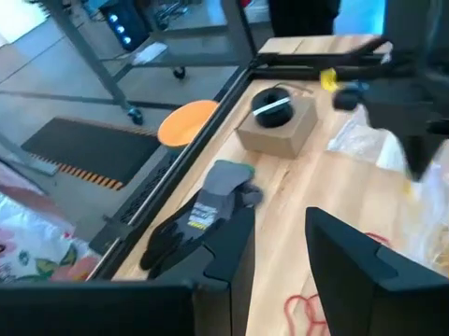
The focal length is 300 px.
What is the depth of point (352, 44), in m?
0.682
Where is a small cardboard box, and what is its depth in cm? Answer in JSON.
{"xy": [279, 141], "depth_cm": 49.3}
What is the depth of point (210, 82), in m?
2.449
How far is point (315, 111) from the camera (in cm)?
54.3
